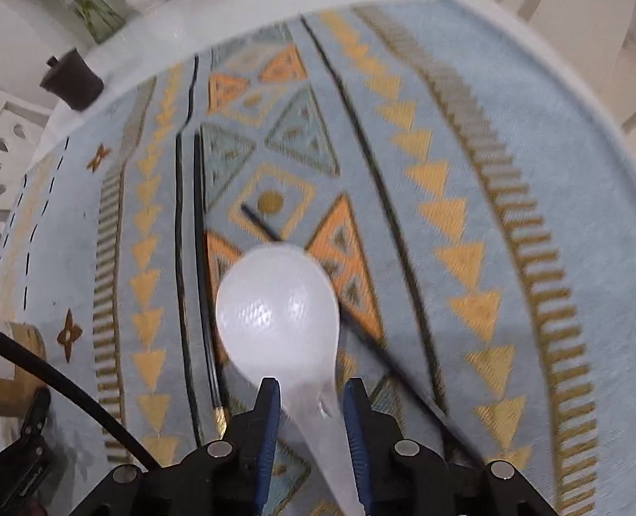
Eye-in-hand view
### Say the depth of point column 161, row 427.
0.151 m

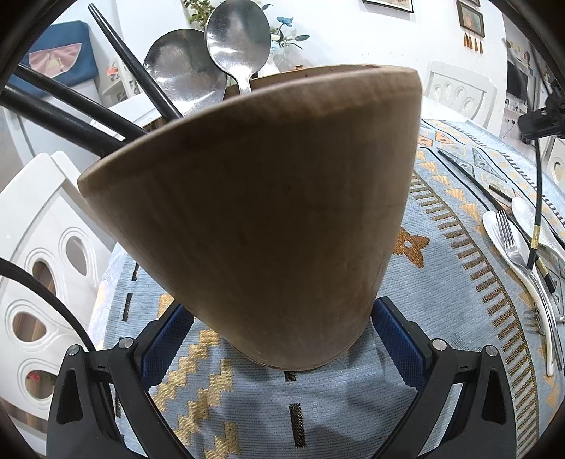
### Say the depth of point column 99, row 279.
0.204 m

